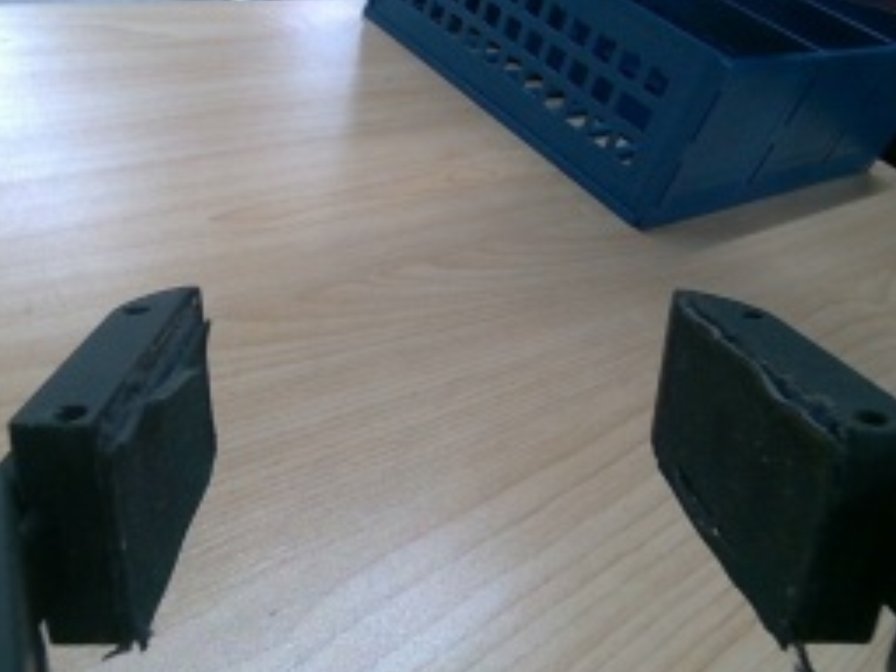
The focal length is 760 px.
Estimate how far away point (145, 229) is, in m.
0.294
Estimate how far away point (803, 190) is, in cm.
46.2
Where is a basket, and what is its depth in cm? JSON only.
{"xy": [705, 85], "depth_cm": 33.4}
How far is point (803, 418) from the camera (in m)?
0.076
